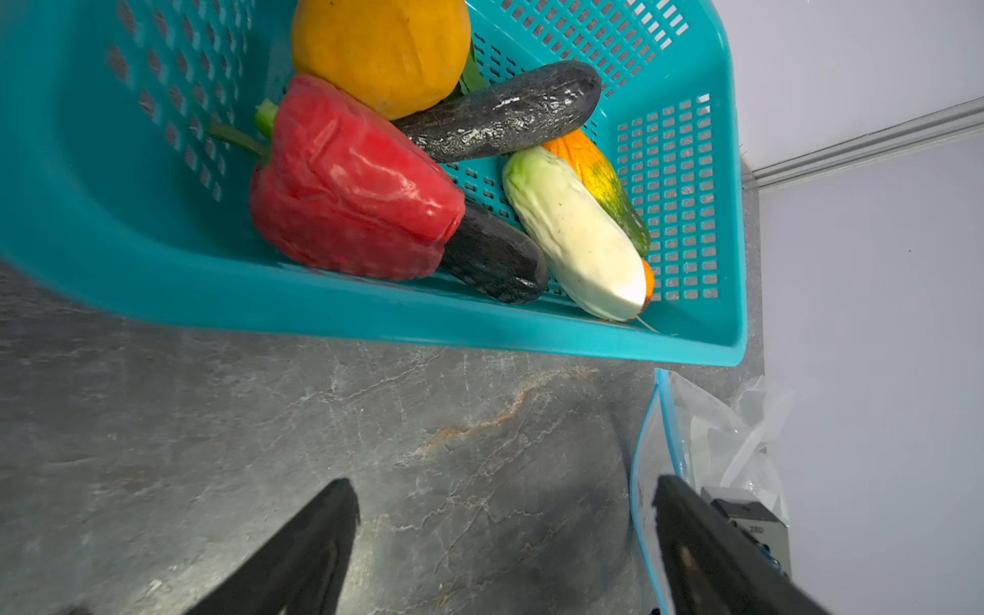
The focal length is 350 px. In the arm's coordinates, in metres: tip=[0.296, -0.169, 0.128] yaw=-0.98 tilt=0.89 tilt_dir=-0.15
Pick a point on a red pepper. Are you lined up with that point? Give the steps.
Red pepper: at (346, 186)
Spot straight below the gripper: (354, 433)
Gap right in the image ≈ -0.034 m
Gap up in the image ≈ 0.088 m
Image right, in the arm's axes = (cos(yaw), sin(yaw)) = (cos(-0.98), sin(-0.98)) = (0.557, -0.830)
Image up, in the arm's axes = (-sin(yaw), cos(yaw)) = (0.830, 0.557)
Move = gap right × image right + gap up × image up = -0.034 × (0.557, -0.830) + 0.088 × (0.830, 0.557) = (0.054, 0.077) m
Goal = tip + move = (0.296, -0.169) + (0.054, 0.077) = (0.350, -0.092) m
Length of the move = √(0.054² + 0.077²) = 0.094 m
Lined up (within 0.02 m)? 0.094 ≥ 0.02, so no
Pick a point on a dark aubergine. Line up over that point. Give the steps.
Dark aubergine: at (506, 111)
Spot straight below the gripper: (354, 433)
Gap right in the image ≈ 0.058 m
Gap up in the image ≈ 0.168 m
Image right, in the arm's axes = (cos(yaw), sin(yaw)) = (cos(-0.98), sin(-0.98)) = (0.557, -0.830)
Image up, in the arm's axes = (-sin(yaw), cos(yaw)) = (0.830, 0.557)
Move = gap right × image right + gap up × image up = 0.058 × (0.557, -0.830) + 0.168 × (0.830, 0.557) = (0.172, 0.045) m
Goal = tip + move = (0.296, -0.169) + (0.172, 0.045) = (0.468, -0.124) m
Length of the move = √(0.172² + 0.045²) = 0.178 m
Lined up before moving (within 0.02 m)? 0.178 ≥ 0.02, so no
